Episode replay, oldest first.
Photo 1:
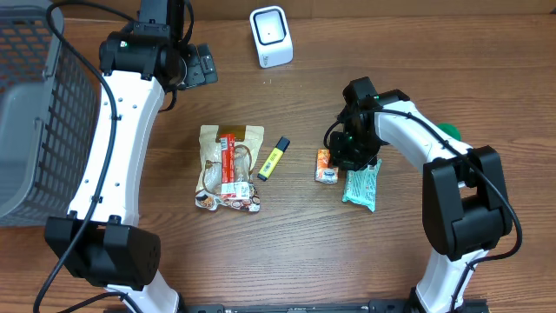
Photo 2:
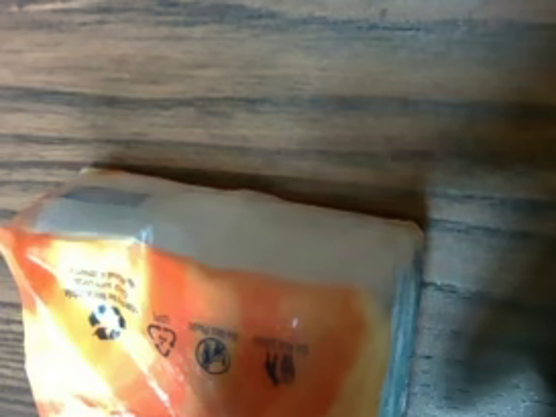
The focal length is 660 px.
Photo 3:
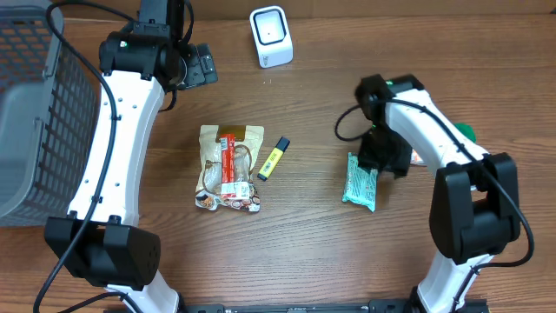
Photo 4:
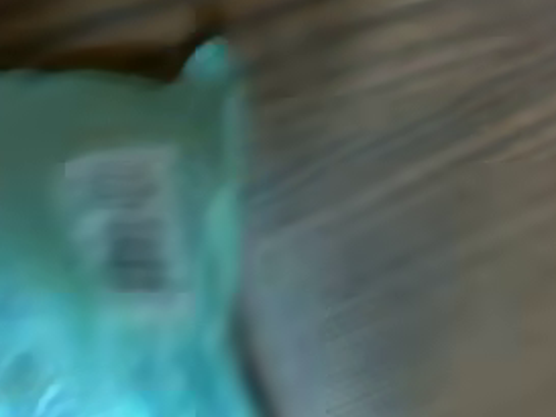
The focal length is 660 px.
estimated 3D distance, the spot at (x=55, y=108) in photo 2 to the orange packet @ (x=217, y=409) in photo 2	5.1 centimeters
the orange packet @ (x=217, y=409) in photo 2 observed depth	8.5 centimeters
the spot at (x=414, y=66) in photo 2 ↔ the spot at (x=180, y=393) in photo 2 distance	5.1 centimeters
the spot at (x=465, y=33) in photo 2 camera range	7.7 centimeters
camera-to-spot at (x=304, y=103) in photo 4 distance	12.2 centimeters
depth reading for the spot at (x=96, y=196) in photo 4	10.4 centimeters
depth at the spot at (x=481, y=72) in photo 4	12.4 centimeters
